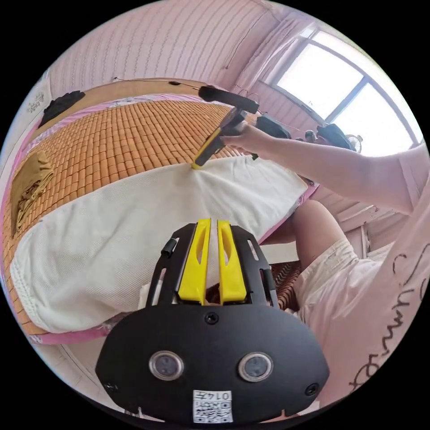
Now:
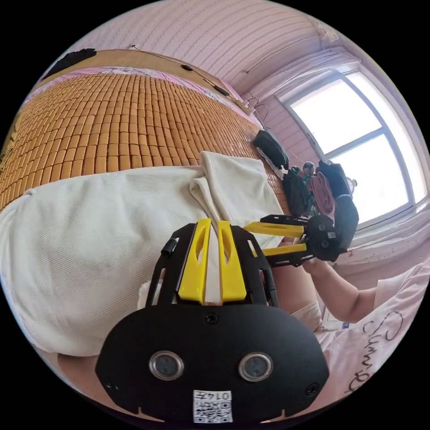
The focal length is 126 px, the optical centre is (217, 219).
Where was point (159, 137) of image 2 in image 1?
[187, 144]
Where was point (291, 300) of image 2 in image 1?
[320, 242]
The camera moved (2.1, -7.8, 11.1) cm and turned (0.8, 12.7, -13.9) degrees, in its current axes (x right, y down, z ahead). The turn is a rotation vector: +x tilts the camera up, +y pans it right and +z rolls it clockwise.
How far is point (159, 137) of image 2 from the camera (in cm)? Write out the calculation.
Same point in image 1: (187, 144)
Lens distortion: too large to triangulate
Depth ≈ 24.7 cm
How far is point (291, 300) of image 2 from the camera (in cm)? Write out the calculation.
Same point in image 1: (320, 242)
Lens distortion: too large to triangulate
Depth ≈ 27.1 cm
